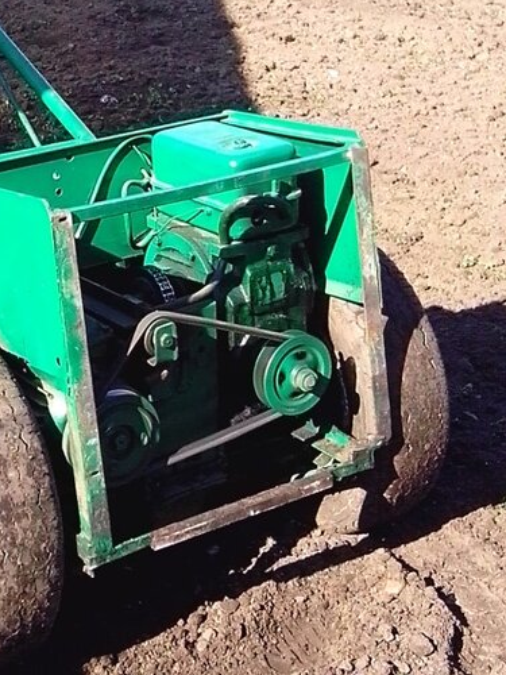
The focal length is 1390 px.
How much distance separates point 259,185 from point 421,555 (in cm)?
121

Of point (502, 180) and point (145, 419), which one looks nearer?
point (145, 419)

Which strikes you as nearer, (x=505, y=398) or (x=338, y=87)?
(x=505, y=398)

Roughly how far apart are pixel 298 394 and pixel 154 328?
44 centimetres

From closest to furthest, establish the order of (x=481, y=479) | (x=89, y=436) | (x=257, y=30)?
(x=89, y=436), (x=481, y=479), (x=257, y=30)

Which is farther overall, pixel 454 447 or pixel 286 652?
pixel 454 447

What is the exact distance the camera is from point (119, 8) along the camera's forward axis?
8.71 meters

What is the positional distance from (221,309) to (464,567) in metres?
1.05

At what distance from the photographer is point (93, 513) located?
10.1 ft

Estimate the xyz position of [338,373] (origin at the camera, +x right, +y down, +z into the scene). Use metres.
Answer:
(0.21, 0.09, 3.56)

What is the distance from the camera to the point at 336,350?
3.57 m

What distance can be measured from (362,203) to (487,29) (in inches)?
212

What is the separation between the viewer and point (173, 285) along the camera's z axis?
344cm

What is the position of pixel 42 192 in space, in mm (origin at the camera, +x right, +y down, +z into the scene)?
(-560, -384, 3659)

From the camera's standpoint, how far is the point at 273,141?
137 inches

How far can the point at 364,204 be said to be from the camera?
11.1 feet

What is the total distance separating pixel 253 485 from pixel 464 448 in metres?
0.94

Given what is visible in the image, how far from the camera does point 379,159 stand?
648 cm

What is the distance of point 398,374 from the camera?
12.0 feet

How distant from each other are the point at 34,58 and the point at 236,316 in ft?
15.5

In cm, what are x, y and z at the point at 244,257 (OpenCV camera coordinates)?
(-2, -19, 337)

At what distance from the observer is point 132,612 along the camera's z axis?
3682mm

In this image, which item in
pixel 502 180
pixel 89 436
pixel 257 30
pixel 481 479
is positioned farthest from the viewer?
pixel 257 30
